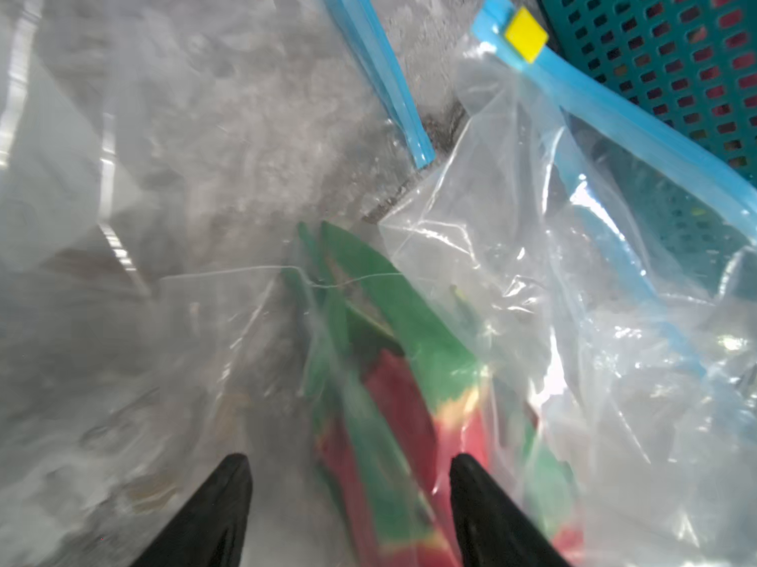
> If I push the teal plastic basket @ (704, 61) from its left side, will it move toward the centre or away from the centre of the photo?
away from the centre
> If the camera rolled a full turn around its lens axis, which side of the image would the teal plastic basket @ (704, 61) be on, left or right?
right
